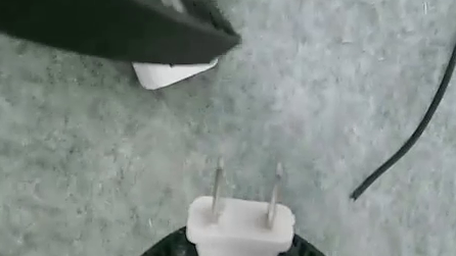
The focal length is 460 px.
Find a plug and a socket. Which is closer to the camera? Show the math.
Plug: at (239, 224), depth ~ 10.7 cm
Socket: at (178, 74), depth ~ 18.2 cm
Depths: 10.7 < 18.2
Closer to the camera: plug
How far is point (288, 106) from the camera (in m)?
0.23
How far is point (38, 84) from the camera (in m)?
0.17
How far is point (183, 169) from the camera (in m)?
0.21
